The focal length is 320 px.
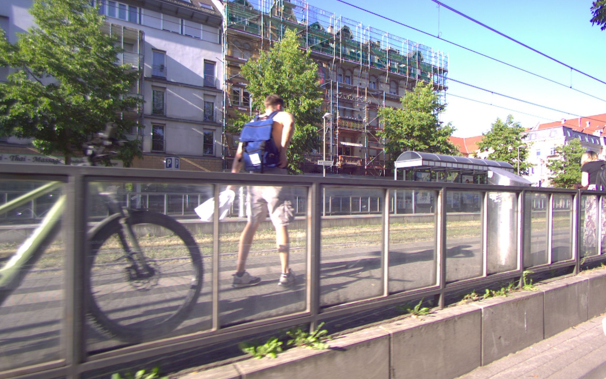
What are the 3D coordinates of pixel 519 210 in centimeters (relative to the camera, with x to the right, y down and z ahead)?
(217, 20, 319)

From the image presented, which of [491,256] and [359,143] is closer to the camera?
[491,256]

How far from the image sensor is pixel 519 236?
3240mm

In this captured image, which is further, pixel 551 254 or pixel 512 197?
pixel 551 254

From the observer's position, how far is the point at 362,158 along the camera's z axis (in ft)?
114

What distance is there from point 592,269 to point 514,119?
141ft

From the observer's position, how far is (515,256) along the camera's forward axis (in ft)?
10.1

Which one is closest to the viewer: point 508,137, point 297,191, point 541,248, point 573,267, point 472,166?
point 297,191

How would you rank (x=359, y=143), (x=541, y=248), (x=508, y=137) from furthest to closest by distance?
(x=508, y=137) > (x=359, y=143) > (x=541, y=248)

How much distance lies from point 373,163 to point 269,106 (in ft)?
106

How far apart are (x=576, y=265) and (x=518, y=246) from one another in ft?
3.95

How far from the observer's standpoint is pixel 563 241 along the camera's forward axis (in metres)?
3.75

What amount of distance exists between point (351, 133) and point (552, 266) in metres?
31.1

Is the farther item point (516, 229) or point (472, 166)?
point (472, 166)

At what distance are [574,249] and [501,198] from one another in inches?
45.5

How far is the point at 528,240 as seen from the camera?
10.8 feet

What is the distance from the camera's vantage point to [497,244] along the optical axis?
11.6ft

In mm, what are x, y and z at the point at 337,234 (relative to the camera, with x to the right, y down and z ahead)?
(980, 1230, 9016)

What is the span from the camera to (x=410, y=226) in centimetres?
1141

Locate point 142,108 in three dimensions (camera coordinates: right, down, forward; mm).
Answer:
(-12110, -5837, 24486)

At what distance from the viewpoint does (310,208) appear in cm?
196

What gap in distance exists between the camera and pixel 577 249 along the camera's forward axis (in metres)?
3.83

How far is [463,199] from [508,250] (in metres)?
18.8
